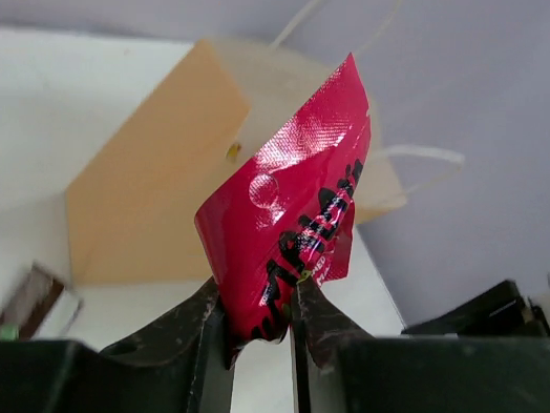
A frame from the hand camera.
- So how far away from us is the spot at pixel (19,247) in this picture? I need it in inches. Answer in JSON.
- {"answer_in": 15.8}
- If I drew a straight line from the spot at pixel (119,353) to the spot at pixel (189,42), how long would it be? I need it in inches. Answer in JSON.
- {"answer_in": 26.7}
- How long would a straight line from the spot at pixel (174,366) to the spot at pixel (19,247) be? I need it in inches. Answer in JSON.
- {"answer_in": 16.2}
